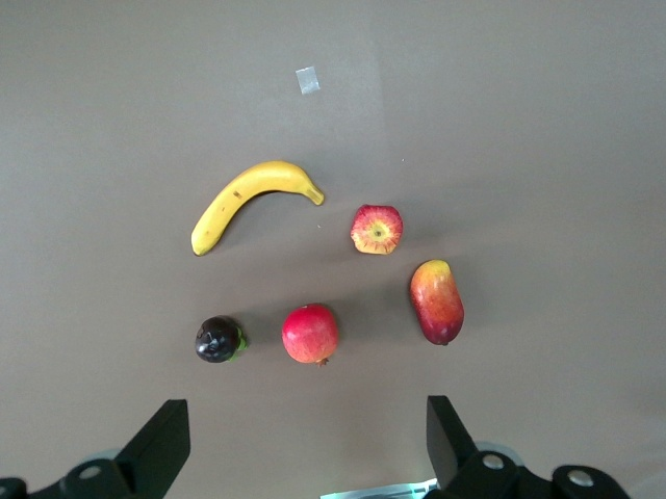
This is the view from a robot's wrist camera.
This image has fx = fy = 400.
**Depth to the spot at (605, 353), please. [m]**
0.616

**How far back from the lens is the spot at (509, 172) (m)?**
0.545

**Please tell me the depth of the spot at (287, 237) as seen from the camera. [m]**
0.562

**Estimate depth: the spot at (279, 307). [m]**
0.588

**Is the spot at (385, 341) nearer to the point the photo was taken from than the spot at (438, 99)? Yes or no?**
No

**Depth reading at the spot at (103, 341) (m)?**
0.597

**Between the spot at (509, 172) and the spot at (438, 99), how far is it (m)?**
0.138

